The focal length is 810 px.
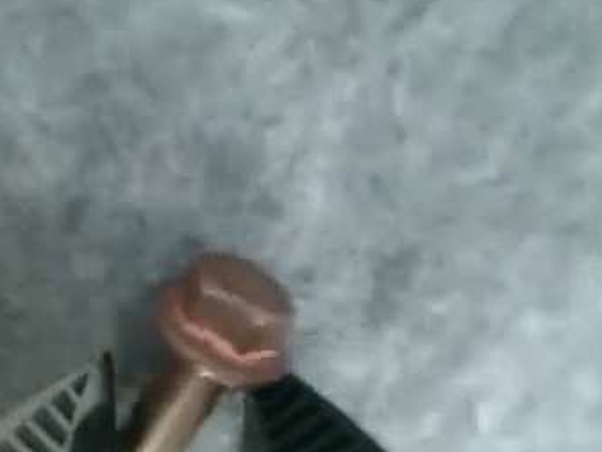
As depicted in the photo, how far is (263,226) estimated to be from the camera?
0.428 feet

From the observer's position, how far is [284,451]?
0.102 metres

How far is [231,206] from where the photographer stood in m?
0.129

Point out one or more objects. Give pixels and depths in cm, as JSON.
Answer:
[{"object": "copper bolt", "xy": [222, 322], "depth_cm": 11.7}]

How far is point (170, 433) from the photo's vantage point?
126mm

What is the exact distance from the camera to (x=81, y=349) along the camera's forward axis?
0.449 ft

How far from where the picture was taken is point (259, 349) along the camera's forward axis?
0.118 meters

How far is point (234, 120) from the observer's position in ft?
0.407

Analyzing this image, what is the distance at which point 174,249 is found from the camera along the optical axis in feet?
0.430
